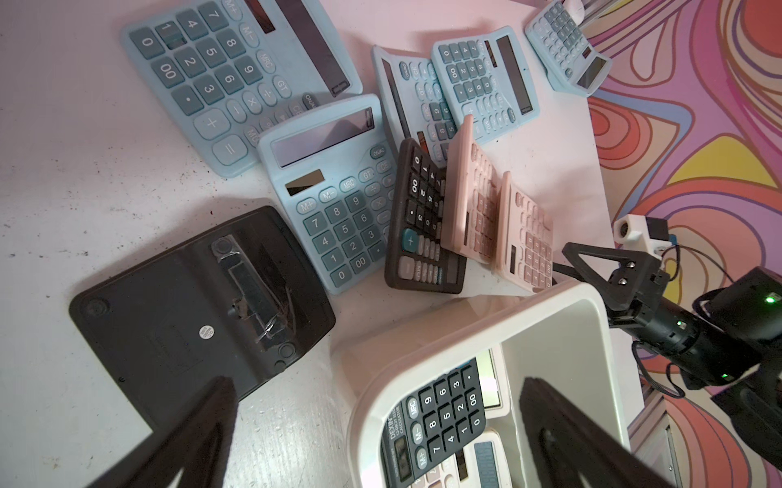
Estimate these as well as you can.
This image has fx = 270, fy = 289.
Projected onto the approach axis, the distance from the fingertips to the face-down black calculator at x=198, y=304 comes to 0.092 metres.
Relative to my fingers, the face-down black calculator at x=198, y=304 is on my left.
